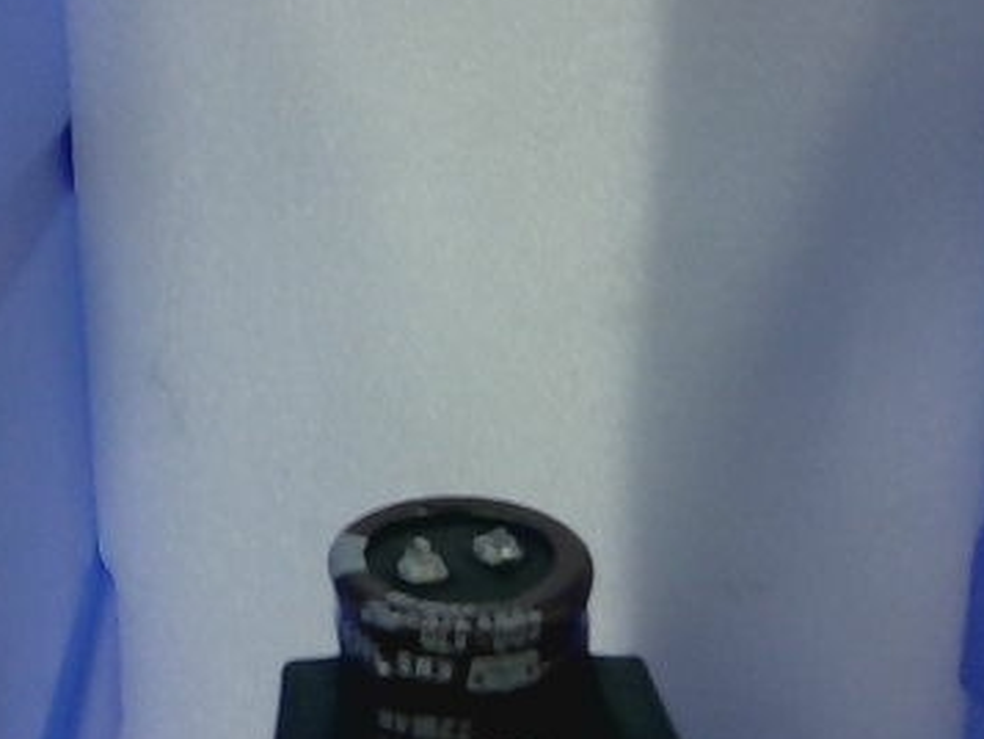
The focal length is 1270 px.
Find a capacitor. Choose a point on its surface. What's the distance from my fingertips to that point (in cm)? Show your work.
Where the fingertips would meet: pixel (464, 735), depth ≈ 16.0 cm
Capacitor: pixel (461, 594), depth ≈ 14.2 cm
Ahead = object depth - fingertip depth = 14.2 - 16.0 = -1.8 cm
Right of the fingertips ≈ -0.1 cm
Down from the fingertips ≈ -2.2 cm
Straight-line distance = sqrt(ahead^2 + right^2 + down^2) = sqrt((-1.8)^2 + (-0.1)^2 + (-2.2)^2) = 2.8 cm
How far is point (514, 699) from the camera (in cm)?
13.9
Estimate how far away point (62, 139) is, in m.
0.225
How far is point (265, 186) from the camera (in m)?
0.240
